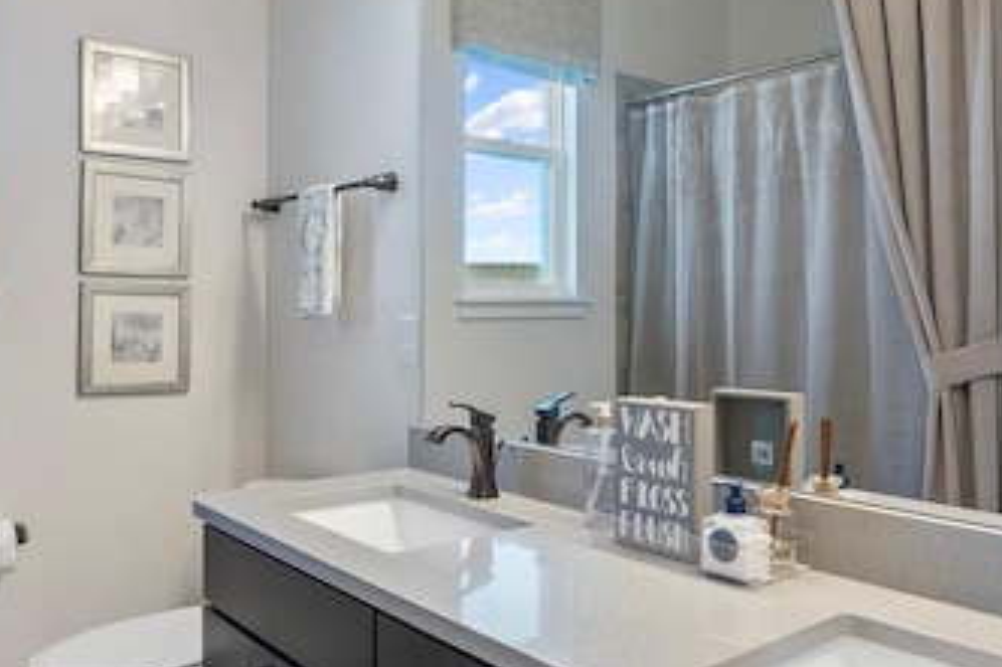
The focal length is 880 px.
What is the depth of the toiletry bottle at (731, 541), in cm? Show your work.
Edge pixels: (736, 484), (736, 583)
Real size ≈ 13.5 cm
Size in the image = 583 - 484 = 99 px
Depth = focal length * real size / size in the image = 880 * 13.5 / 99 = 120.0 cm
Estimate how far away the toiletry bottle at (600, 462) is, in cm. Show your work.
Edge pixels: (599, 401), (599, 542)
Real size ≈ 24.3 cm
Size in the image = 542 - 401 = 141 px
Depth = focal length * real size / size in the image = 880 * 24.3 / 141 = 151.7 cm
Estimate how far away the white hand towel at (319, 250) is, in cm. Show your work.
Edge pixels: (320, 183), (319, 317)
Real size ≈ 36.3 cm
Size in the image = sqrt((320 - 319)^2 + (317 - 183)^2) = 134 px
Depth = focal length * real size / size in the image = 880 * 36.3 / 134 = 238.4 cm
